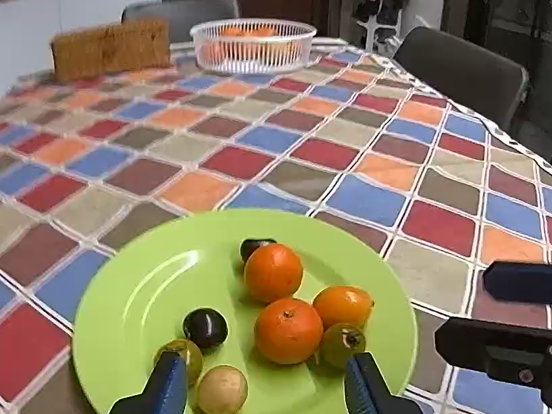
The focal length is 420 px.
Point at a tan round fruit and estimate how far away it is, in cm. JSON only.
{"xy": [223, 387], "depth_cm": 20.8}
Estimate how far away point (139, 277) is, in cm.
28.9
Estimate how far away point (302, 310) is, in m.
0.241
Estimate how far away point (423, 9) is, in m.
1.697
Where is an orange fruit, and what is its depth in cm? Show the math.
Location: (287, 327)
Opposite edges: (255, 331), (322, 331)
Apparent span = 322 - 255 = 67 px
Real span ≈ 3.9 cm
Distance from the camera = focal length × real span / apparent span = 420 × 3.9 / 67 = 24.4 cm
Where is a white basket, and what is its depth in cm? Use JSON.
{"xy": [283, 43], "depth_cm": 73.7}
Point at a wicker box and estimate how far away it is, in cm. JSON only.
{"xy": [92, 52], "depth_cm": 72.9}
